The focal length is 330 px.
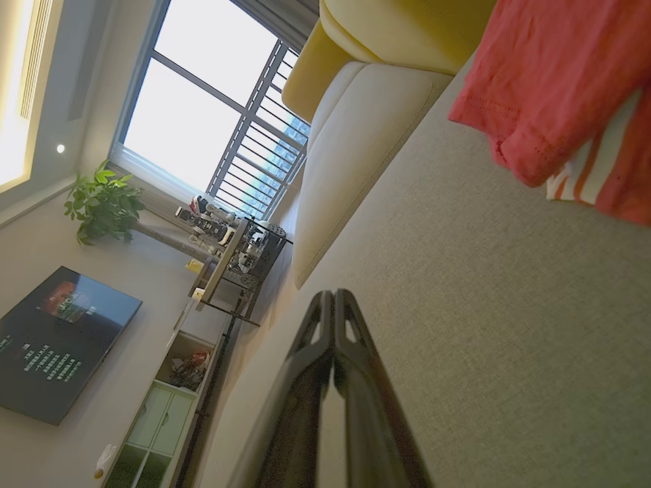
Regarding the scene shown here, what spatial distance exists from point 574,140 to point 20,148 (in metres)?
4.043

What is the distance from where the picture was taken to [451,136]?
31.8 cm

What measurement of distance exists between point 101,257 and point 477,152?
377.4 cm

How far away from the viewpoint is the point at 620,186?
0.138 meters

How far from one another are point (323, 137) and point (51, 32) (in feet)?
8.616

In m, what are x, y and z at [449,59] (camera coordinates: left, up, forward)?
(-0.214, 0.318, 0.597)

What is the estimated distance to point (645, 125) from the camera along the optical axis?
5.04 inches

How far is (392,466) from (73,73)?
4.168 metres

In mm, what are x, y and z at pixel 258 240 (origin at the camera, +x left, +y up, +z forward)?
(673, 26, 3390)

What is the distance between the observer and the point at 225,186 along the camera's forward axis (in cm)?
436.2

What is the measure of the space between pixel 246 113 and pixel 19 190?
2.356 metres

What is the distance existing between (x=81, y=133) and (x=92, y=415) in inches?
117.31

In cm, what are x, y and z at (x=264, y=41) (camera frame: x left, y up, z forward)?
(62.8, 207.4, 356.8)

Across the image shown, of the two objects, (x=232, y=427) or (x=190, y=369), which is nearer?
(x=232, y=427)

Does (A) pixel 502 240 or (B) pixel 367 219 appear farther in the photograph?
(B) pixel 367 219

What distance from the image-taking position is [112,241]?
136.58 inches

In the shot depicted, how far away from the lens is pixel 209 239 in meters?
3.223

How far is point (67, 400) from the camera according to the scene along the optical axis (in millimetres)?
2159

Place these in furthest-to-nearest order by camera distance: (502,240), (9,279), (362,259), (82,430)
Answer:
(9,279) → (82,430) → (362,259) → (502,240)

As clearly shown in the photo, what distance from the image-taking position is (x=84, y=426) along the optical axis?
2144 mm

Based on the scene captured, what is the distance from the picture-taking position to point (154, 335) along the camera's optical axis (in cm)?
290.9

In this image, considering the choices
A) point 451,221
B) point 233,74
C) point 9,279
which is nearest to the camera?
point 451,221

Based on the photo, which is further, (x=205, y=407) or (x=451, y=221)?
(x=205, y=407)
